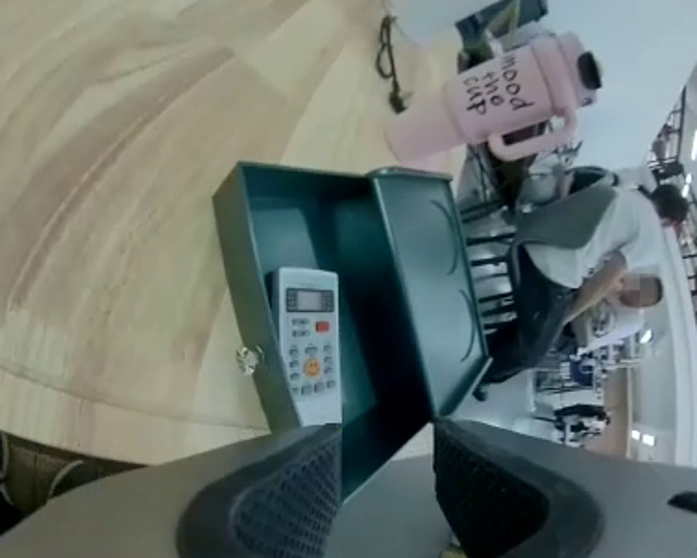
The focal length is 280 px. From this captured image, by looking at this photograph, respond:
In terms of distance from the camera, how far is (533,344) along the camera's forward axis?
954mm

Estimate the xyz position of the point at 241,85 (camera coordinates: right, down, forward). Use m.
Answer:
(-0.101, -0.175, 0.222)

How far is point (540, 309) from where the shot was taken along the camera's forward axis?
903 mm

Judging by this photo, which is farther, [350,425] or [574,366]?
[574,366]

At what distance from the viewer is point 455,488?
0.239ft

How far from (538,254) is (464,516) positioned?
1.056 m

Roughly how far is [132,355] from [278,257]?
12.9 cm

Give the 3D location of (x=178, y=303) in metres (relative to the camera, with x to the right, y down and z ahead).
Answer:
(-0.115, 0.016, 0.176)

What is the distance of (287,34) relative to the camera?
0.263 meters

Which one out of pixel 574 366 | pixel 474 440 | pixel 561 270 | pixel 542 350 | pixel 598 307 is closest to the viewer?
pixel 474 440

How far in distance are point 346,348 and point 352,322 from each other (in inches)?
1.04

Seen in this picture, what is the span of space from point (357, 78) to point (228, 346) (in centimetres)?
37.2

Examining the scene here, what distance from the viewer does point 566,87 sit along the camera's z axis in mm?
207

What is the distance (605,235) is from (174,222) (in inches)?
45.29

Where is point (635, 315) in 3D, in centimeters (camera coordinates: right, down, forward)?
(179.2, 22.3, 123.3)

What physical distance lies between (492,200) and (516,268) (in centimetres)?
37.0

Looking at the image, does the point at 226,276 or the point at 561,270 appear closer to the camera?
the point at 226,276

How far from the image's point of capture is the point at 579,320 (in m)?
1.208

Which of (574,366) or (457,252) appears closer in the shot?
(457,252)

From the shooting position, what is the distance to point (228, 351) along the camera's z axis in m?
0.196

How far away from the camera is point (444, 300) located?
0.287m

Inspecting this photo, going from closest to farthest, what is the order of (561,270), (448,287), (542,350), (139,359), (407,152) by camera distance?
(139,359), (448,287), (407,152), (561,270), (542,350)

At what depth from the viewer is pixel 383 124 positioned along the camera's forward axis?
14.54 inches
